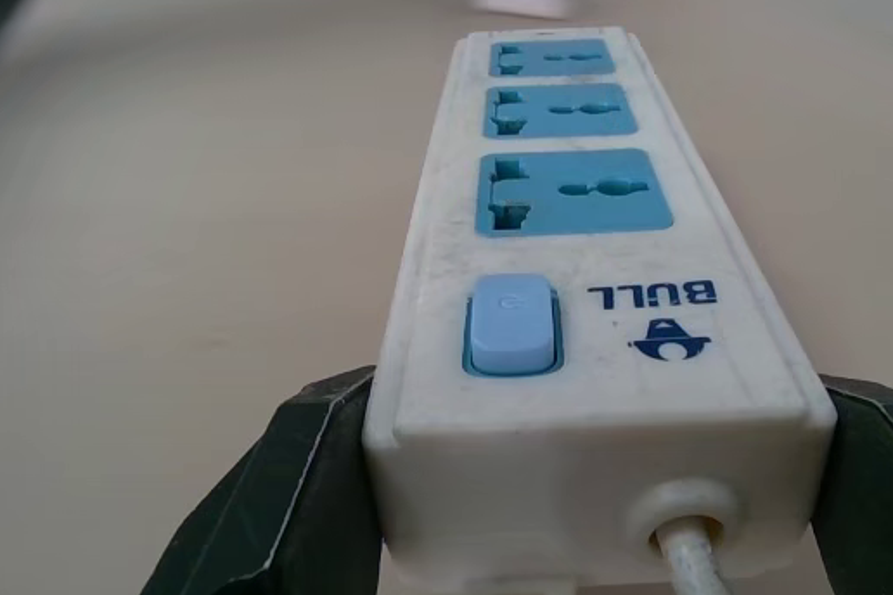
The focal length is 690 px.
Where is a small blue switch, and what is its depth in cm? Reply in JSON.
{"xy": [511, 327], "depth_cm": 8.6}
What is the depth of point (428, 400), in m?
0.080
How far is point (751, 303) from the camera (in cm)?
9.3
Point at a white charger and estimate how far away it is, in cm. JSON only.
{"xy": [599, 393], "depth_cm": 8.1}
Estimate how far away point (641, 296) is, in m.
0.095
